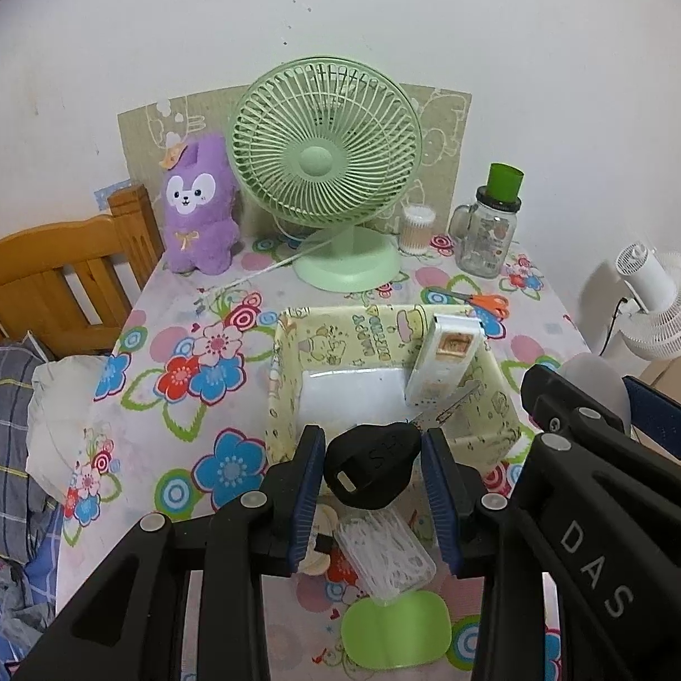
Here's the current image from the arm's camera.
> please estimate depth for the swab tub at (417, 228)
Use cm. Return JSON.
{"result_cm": 53.3}
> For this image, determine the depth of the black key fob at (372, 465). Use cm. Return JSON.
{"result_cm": 11.4}
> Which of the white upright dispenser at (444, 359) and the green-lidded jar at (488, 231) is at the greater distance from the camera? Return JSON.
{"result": "green-lidded jar"}
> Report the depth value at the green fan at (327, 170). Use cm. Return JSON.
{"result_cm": 31.7}
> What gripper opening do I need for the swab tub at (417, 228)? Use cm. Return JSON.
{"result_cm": 5.6}
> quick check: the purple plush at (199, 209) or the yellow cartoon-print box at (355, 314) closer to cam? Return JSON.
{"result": "yellow cartoon-print box"}
